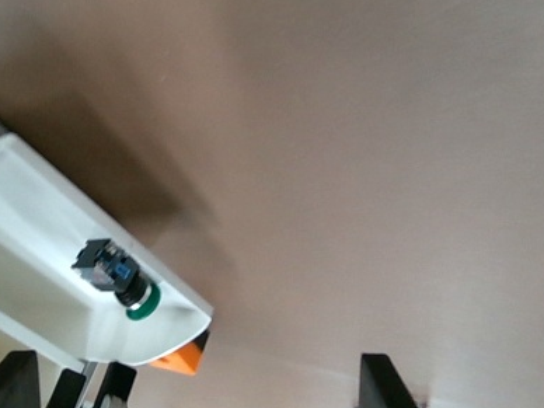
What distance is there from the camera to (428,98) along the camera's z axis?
343 millimetres

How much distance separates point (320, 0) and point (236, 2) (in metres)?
0.052

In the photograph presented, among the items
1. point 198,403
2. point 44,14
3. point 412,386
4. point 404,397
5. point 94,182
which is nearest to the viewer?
point 404,397

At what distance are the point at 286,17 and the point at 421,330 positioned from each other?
0.393 metres

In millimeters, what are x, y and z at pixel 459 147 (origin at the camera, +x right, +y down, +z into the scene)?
(124, -38, 370)

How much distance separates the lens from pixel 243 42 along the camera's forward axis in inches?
13.71

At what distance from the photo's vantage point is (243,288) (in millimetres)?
639

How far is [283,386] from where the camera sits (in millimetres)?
874

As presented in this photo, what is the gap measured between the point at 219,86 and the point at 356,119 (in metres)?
0.100

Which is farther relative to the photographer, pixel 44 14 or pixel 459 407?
pixel 459 407

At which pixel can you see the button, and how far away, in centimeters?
(118, 276), 44.8 centimeters

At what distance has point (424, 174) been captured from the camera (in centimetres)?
40.0

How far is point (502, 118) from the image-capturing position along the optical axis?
0.340 meters

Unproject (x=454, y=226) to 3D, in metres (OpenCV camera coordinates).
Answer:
(0.142, 0.017, 0.437)

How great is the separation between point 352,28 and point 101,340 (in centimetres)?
43.4

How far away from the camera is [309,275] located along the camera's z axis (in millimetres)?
569

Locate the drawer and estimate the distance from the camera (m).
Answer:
[20,234], 0.512 m

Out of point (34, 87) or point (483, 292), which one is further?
point (483, 292)

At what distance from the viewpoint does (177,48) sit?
36.9 centimetres
